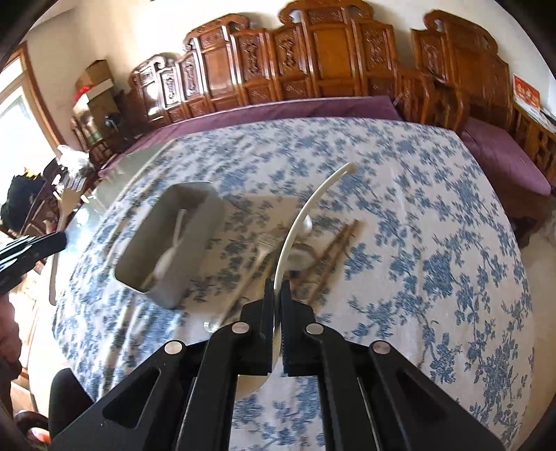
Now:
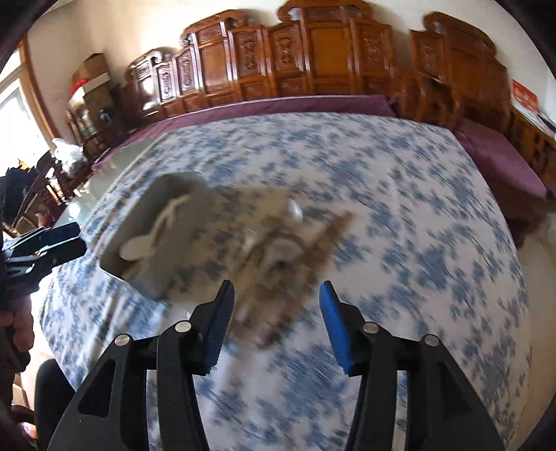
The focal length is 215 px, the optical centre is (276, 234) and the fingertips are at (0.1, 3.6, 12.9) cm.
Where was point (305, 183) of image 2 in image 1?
[314, 191]
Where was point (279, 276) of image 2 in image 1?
[291, 285]
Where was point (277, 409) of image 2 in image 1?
[292, 412]
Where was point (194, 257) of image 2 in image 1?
[208, 267]
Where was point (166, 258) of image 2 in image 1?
[181, 268]
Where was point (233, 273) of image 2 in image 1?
[247, 283]
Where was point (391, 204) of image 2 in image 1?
[398, 211]
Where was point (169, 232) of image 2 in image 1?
[182, 242]
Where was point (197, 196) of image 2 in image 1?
[208, 205]
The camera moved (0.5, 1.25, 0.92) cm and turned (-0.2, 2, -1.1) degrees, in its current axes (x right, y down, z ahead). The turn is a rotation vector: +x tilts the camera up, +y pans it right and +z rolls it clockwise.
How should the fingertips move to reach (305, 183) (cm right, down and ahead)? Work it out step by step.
Same point in image 1: (314, 191)
Lens distortion: small
With the camera's turn undone = (314, 191) rotated by (0.2, -2, 1.1) degrees = (307, 191)
Disparity in y = 191 − 183 = 8 px, too small to triangulate
Depth ≈ 34.1 cm
Right of the camera ≈ 4.7 cm
Down from the camera ≈ -8.3 cm
From the fingertips = (right, down, depth) − fingertips = (4.7, -8.3, 34.1) − (0.1, 3.6, 12.9) = (4.6, -11.9, 21.2) cm
Between the fingers? no
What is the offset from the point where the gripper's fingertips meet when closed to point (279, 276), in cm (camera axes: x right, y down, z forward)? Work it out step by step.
Same point in image 1: (291, 285)
Lens distortion: small
With the camera's turn undone = (291, 285) rotated by (0.2, -2, 1.1) degrees = (282, 284)
Disparity in y = 284 − 276 = 8 px, too small to triangulate
Depth ≈ 24.6 cm
Right of the camera = (x − centre x) × depth / focal length = (279 − 276) × 24.6 / 215 = 0.3 cm
Down from the camera = (y − centre y) × depth / focal length = (276 − 234) × 24.6 / 215 = 4.8 cm
From the fingertips = (right, down, depth) − fingertips = (0.3, 4.8, 24.6) − (0.1, 3.6, 12.9) = (0.2, 1.2, 11.7) cm
Between the fingers? no
